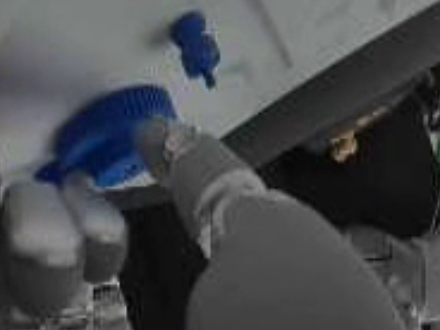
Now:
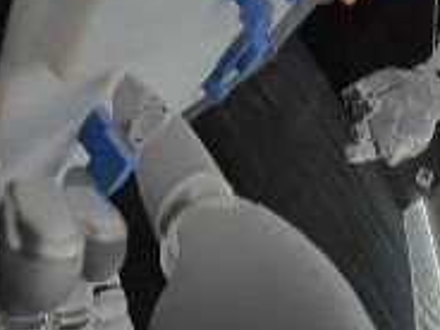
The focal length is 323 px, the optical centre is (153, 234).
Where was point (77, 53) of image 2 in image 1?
moved
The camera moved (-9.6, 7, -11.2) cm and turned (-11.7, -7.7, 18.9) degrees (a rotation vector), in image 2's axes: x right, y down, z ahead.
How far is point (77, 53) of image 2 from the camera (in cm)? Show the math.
Same point in image 1: it moved, so can't triangulate
Depth ≈ 6.5 cm
